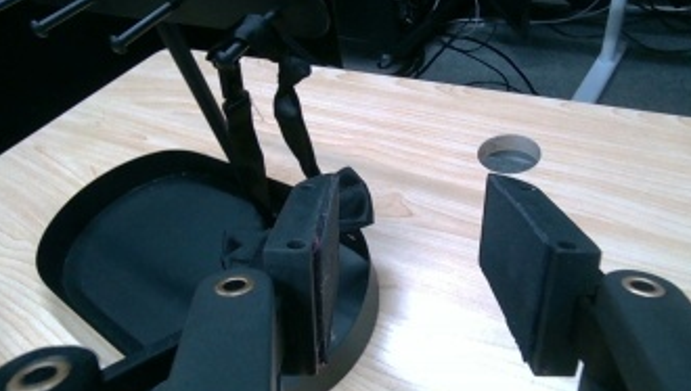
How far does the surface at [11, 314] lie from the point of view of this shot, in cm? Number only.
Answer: 36.6
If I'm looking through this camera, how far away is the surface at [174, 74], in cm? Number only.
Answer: 61.6
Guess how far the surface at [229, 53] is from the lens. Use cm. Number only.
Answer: 18.5
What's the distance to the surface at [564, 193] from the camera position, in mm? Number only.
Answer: 320
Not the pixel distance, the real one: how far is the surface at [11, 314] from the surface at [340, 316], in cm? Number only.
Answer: 26.8
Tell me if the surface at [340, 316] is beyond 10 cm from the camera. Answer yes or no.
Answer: Yes
